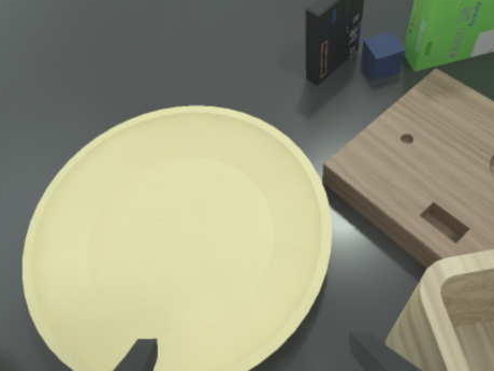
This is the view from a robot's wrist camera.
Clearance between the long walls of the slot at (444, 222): 1.0 cm
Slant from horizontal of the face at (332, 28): 90°
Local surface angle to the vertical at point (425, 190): 90°
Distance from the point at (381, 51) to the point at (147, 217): 16.5 cm
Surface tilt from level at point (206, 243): 0°
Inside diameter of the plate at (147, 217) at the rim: 14.6 cm
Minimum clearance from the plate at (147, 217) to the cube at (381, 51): 7.3 cm
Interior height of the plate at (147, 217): 1.2 cm
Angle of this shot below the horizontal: 58°
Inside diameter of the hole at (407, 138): 0.6 cm
